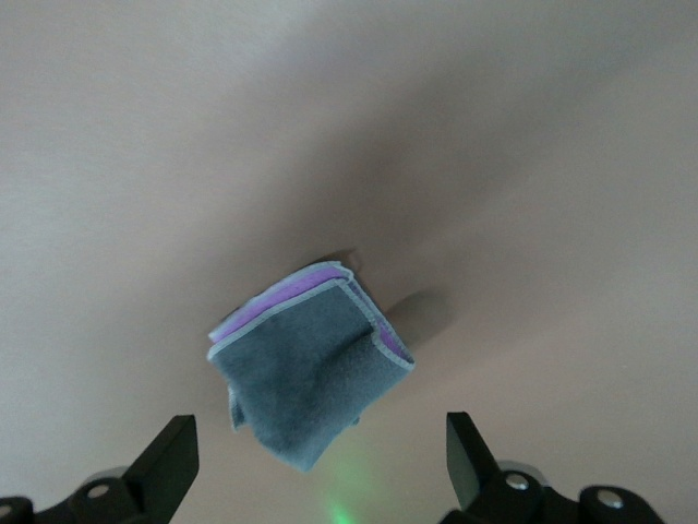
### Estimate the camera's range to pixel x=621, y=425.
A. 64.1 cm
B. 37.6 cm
B

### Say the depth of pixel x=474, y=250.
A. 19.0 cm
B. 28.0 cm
B

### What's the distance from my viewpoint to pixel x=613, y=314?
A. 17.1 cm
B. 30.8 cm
B

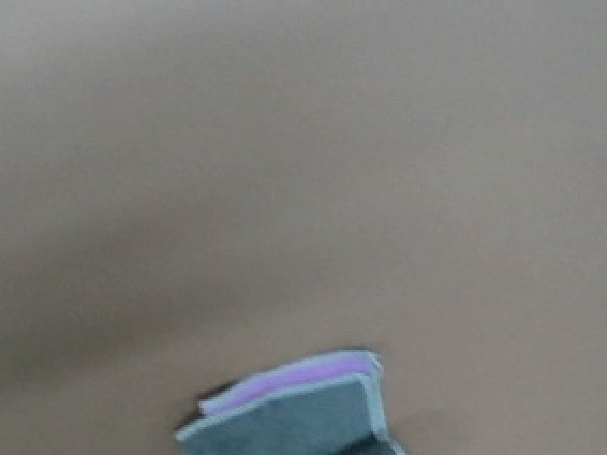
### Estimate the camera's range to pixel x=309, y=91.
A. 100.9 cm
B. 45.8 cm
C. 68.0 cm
B

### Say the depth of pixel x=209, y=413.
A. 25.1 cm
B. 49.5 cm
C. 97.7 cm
B

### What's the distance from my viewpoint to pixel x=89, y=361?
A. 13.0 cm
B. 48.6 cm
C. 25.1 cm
B

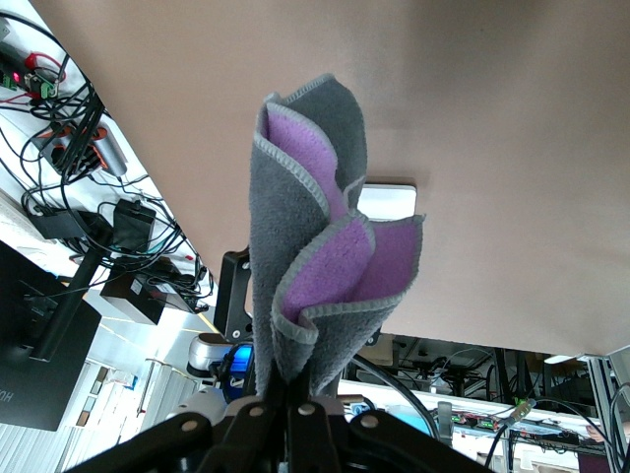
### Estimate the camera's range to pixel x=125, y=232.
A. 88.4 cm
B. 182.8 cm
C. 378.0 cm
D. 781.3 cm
A

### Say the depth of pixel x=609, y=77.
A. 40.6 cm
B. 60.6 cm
A

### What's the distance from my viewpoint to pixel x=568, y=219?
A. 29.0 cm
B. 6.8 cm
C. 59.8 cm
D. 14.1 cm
C

